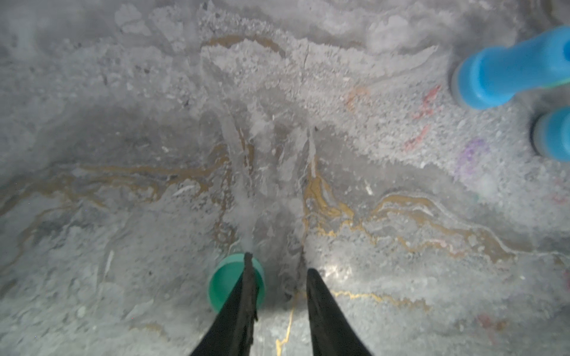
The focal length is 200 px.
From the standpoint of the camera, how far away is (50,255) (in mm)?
92

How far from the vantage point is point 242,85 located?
0.094m

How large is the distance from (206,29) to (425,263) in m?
0.153

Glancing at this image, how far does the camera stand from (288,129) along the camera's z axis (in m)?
0.096

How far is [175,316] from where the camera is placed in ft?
0.319

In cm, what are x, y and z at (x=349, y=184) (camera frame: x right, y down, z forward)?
(3.4, 0.8, 9.9)

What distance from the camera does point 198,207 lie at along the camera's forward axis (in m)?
0.096

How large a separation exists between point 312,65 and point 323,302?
0.311ft

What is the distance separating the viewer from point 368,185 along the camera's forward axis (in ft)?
0.328

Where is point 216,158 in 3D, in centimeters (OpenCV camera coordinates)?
(-3.0, -0.4, 9.5)

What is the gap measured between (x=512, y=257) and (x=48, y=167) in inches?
9.23

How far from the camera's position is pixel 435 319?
106 mm

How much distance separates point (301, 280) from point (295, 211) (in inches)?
1.30

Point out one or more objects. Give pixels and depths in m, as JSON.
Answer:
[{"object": "green cap", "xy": [226, 281], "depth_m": 0.094}]

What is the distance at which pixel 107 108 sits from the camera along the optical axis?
91 millimetres
